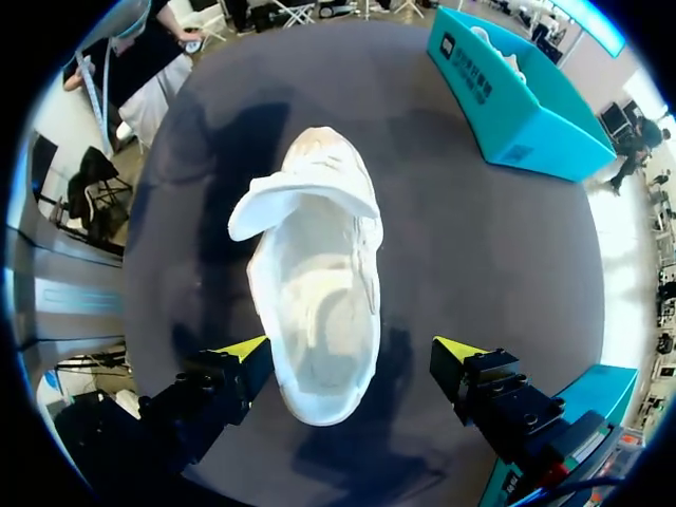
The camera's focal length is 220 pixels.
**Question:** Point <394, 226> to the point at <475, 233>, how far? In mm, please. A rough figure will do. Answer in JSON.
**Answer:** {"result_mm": 110}

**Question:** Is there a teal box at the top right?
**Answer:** Yes, there is.

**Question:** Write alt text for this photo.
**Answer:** Fisheye view of a white shoe on a dark tabletop between two black gripper fingers with yellow tips, with teal boxes nearby.

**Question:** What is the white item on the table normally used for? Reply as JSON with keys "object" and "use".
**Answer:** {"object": "shoe", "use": "worn on the foot to protect it when walking"}

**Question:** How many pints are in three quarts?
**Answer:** There are six pints in three quarts.

